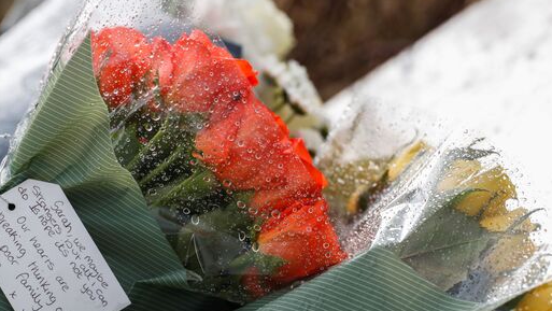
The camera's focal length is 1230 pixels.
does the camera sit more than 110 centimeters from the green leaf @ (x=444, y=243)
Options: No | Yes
No
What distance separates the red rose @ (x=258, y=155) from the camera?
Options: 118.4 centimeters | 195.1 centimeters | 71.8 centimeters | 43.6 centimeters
71.8 centimeters
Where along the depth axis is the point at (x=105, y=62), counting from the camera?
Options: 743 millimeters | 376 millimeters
743 millimeters
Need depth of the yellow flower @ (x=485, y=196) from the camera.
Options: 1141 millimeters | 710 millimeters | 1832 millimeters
710 millimeters
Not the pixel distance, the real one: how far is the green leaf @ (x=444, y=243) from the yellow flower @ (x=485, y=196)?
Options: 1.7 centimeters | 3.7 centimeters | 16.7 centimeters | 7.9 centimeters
3.7 centimeters
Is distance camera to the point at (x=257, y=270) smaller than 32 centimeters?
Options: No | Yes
No
